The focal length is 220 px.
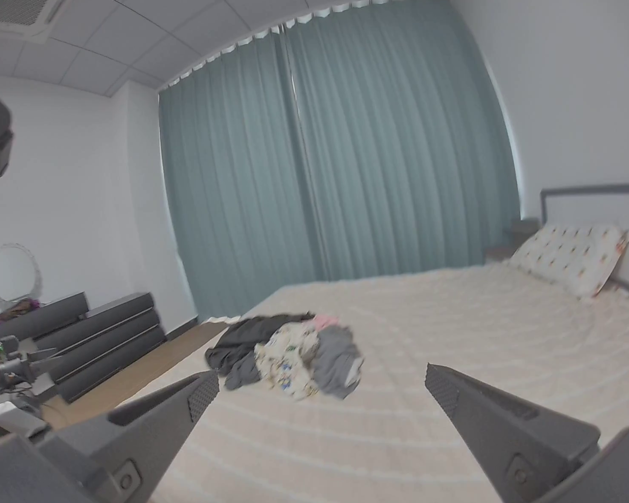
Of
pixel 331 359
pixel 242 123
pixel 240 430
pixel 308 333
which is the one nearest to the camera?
pixel 240 430

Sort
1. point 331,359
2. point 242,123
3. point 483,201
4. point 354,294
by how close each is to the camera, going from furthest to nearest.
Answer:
1. point 242,123
2. point 483,201
3. point 354,294
4. point 331,359

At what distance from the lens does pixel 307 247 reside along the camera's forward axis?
1.885 m

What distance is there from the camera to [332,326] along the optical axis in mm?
718

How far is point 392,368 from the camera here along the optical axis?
1.811 feet

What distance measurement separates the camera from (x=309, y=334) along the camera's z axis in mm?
680

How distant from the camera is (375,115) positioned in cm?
155.1

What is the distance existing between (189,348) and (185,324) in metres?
0.504

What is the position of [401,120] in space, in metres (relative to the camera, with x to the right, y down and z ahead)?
(0.670, -1.019, 1.506)

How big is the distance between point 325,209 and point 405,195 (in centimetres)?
64.8

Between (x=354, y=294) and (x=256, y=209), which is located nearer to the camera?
(x=354, y=294)

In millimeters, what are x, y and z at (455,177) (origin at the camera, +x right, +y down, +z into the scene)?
(1077, -581, 1477)

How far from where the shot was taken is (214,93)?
1.862 meters

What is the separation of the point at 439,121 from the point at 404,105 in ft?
0.973

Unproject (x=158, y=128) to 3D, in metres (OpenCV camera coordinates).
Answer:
(-1.833, -1.473, 2.082)

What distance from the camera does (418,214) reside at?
160.4 cm

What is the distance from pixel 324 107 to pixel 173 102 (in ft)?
5.962

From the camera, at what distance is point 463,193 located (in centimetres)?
148.2

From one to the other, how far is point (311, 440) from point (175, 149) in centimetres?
275.4

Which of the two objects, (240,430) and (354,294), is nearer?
(240,430)

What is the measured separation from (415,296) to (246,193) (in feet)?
5.414

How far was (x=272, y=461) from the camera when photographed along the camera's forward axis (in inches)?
12.70
